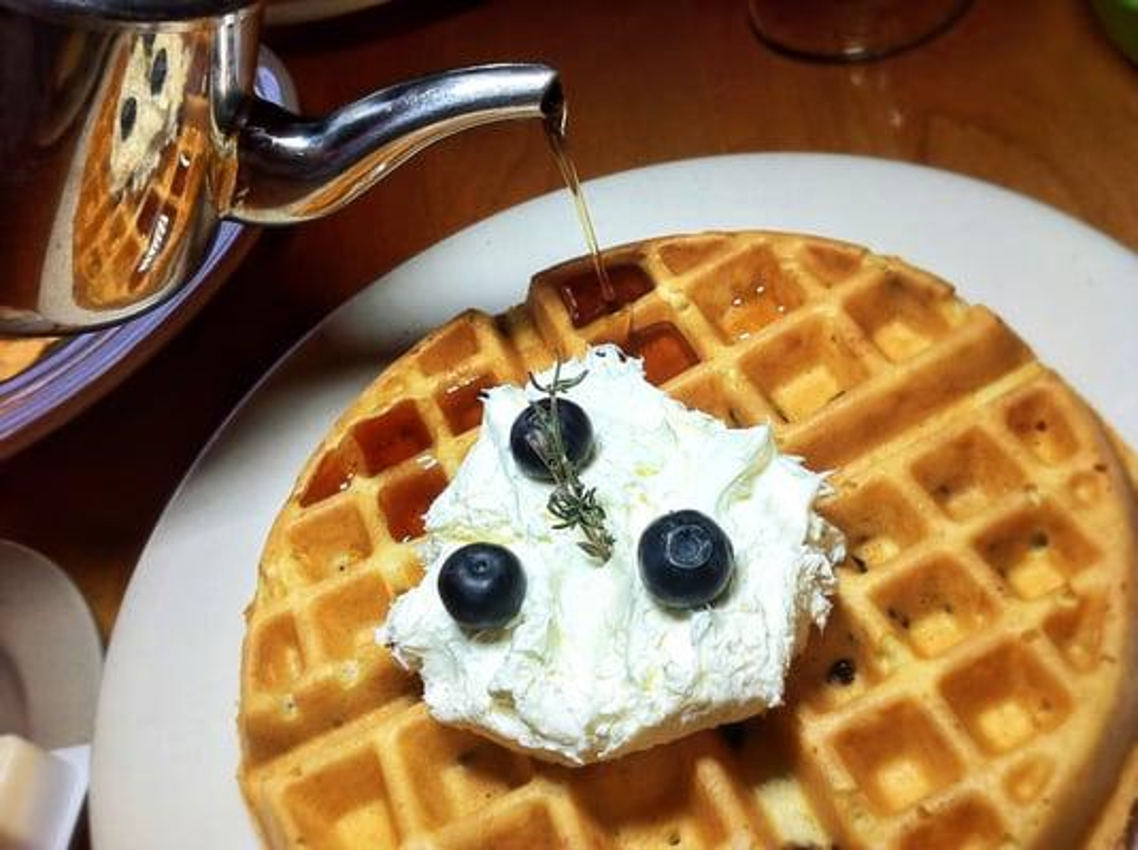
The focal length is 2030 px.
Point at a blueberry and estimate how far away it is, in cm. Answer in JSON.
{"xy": [685, 559], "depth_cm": 34.1}
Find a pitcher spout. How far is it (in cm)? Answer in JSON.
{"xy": [373, 137], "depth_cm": 40.1}
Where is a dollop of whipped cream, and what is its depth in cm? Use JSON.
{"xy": [607, 610], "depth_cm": 35.1}
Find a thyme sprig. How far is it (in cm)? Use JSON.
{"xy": [564, 472], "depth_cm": 35.8}
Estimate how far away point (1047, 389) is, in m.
0.39
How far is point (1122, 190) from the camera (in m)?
0.46
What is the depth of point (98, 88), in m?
0.37
